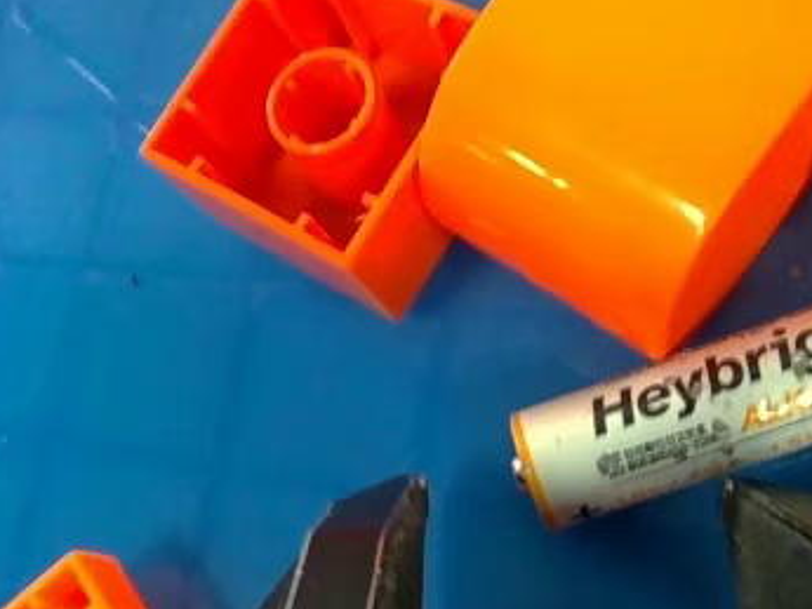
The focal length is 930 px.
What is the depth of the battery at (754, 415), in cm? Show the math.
Real span ≈ 1.4 cm
Edges: (727, 339), (771, 460)
Span in the image = √((771 − 727)² + (460 − 339)²) = 129 px
Depth = focal length × real span ÷ span in the image = 930 × 1.4 ÷ 129 = 10.1 cm
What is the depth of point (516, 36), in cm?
9.5
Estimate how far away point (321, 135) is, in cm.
12.1
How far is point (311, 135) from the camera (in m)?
0.120
